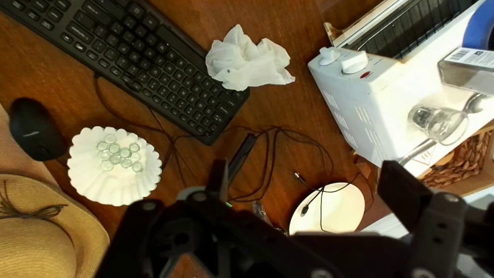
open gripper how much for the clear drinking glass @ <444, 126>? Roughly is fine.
about 45 millimetres
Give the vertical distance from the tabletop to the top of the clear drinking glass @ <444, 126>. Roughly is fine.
about 262 millimetres
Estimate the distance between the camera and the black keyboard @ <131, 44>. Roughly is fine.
about 446 millimetres
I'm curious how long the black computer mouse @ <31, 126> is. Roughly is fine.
about 105 millimetres
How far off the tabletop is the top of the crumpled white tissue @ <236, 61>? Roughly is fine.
about 54 millimetres
